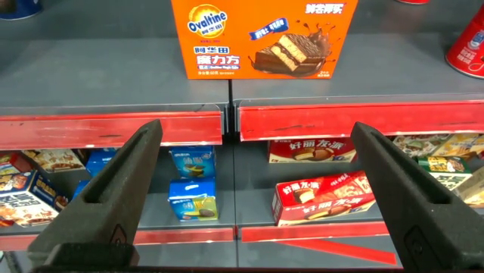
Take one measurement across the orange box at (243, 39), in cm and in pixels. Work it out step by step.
Physical size ≈ 17.6 cm
Opposite edges: (179, 39), (344, 39)
Size in the image = 344 − 179 = 165 px
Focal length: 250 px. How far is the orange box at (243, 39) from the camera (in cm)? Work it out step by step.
Distance from the camera = focal length × physical size ÷ size in the image = 250 × 17.6 ÷ 165 = 26.7 cm
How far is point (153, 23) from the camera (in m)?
0.368
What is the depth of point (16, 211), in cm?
53.9
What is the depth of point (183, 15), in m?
0.246
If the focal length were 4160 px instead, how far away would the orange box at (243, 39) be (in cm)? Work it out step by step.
Distance from the camera = focal length × physical size ÷ size in the image = 4160 × 17.6 ÷ 165 = 443.7 cm
